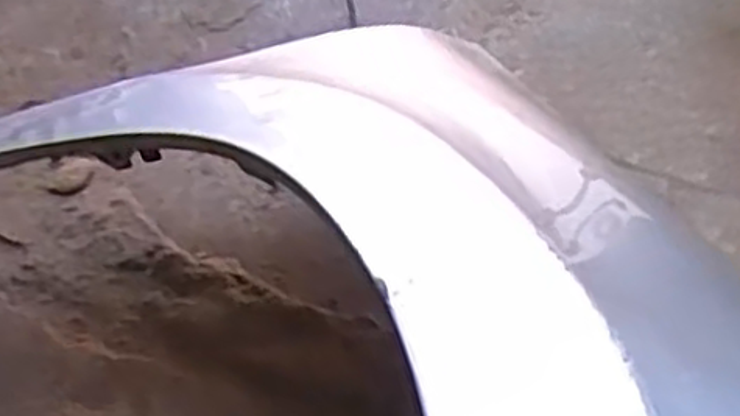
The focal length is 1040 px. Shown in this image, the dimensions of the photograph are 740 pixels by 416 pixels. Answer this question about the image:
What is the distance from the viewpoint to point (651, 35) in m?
1.287

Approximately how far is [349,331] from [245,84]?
267mm

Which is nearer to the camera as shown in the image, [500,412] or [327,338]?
[500,412]

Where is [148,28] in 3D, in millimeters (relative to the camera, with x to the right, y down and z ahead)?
(-295, -241, 1413)

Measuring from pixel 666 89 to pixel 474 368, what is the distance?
0.696 m

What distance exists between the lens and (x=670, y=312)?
660mm

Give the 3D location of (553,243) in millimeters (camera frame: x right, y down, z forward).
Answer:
(133, 26, 749)

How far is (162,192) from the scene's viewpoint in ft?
4.002

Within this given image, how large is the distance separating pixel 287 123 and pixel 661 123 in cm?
46.7

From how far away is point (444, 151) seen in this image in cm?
85.7

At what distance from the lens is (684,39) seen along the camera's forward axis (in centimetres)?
127.1

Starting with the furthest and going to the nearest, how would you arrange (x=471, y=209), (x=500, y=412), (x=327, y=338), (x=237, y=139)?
(x=327, y=338)
(x=237, y=139)
(x=471, y=209)
(x=500, y=412)

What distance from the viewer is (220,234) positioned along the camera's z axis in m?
1.178

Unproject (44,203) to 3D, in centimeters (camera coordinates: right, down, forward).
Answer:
(-37.2, -0.7, 123.2)

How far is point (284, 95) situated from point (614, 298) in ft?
1.477

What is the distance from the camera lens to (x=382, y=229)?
76.7 centimetres

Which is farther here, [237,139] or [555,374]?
[237,139]

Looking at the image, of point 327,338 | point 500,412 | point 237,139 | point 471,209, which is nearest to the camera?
point 500,412

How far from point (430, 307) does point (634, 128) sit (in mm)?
581

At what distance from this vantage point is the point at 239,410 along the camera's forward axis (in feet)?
3.278

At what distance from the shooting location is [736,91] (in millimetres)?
1202

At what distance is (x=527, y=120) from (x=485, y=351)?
58.2 cm

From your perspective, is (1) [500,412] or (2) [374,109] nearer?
(1) [500,412]
